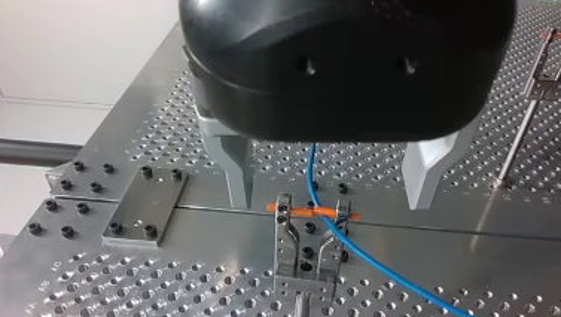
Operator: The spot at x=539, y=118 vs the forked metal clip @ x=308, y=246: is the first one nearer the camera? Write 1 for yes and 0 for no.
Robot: 0
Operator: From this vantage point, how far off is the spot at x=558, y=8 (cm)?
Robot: Seen from the camera, the spot at x=558, y=8 lies at a depth of 91 centimeters.
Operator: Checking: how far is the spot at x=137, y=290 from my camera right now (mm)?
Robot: Along the camera's viewing axis, the spot at x=137, y=290 is 358 millimeters out.
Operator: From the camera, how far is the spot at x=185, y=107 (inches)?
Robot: In this image, the depth of the spot at x=185, y=107 is roughly 23 inches.
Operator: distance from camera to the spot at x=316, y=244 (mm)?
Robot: Along the camera's viewing axis, the spot at x=316, y=244 is 398 millimeters out.
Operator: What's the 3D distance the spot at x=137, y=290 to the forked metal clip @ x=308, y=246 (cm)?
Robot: A string stretched from the spot at x=137, y=290 to the forked metal clip @ x=308, y=246 would measure 14 centimeters.
